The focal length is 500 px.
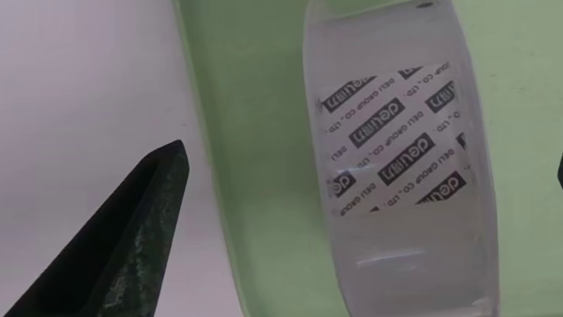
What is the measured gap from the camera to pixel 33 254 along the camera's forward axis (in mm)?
255

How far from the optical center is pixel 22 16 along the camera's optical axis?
23.9cm

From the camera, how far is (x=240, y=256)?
0.225 meters

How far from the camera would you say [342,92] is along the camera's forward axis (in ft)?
0.365

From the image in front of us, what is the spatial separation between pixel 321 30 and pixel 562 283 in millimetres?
147

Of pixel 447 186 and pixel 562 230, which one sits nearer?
pixel 447 186

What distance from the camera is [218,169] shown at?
22.3 cm

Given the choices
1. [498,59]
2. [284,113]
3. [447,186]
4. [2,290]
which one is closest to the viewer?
[447,186]

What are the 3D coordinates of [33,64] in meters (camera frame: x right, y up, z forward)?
(-0.112, 0.043, 0.241)

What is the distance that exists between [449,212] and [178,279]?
0.532 feet

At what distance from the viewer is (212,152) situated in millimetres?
222

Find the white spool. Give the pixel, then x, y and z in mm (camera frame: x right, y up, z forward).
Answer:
(402,176), at (26, -4, 105)

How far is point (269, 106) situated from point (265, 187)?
0.034 meters

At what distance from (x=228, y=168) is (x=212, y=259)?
44 mm

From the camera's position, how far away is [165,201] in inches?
4.23

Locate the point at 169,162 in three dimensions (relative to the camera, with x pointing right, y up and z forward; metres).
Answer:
(-0.024, -0.001, 0.113)

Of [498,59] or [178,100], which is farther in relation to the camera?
[178,100]

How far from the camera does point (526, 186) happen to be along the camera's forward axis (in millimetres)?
189
